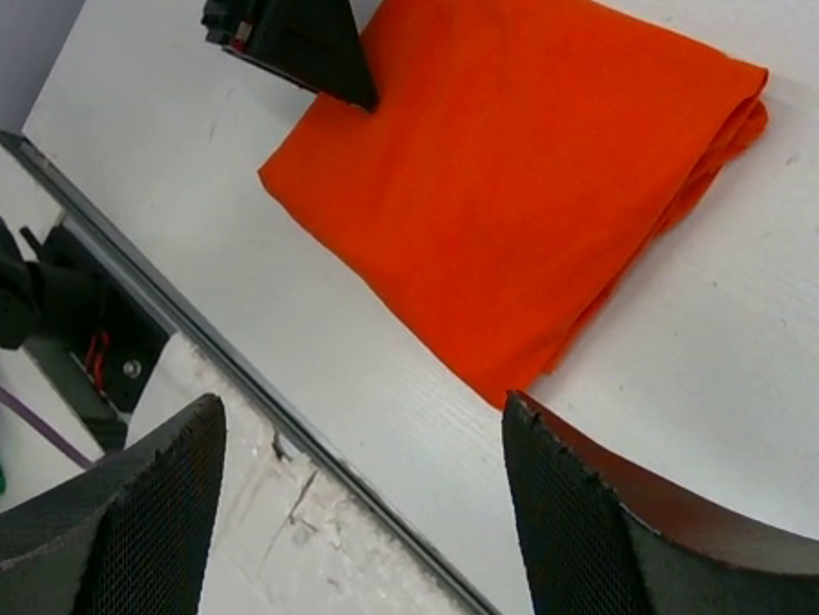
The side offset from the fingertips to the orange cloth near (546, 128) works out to 9.2 cm right.
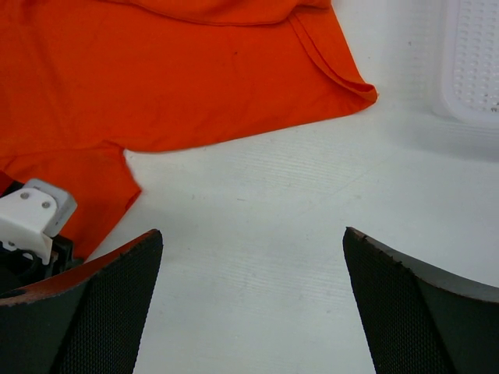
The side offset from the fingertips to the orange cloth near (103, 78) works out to 20.8 cm left.
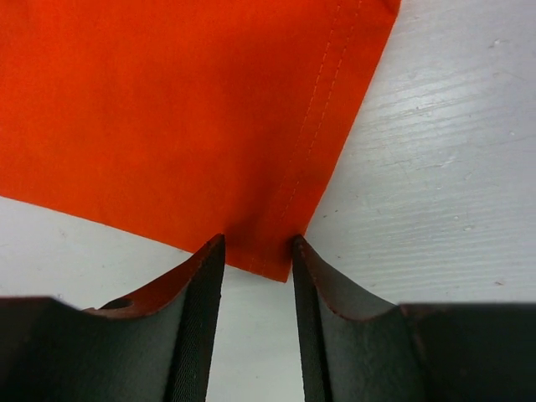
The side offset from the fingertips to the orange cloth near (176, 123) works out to 3.0 cm left.
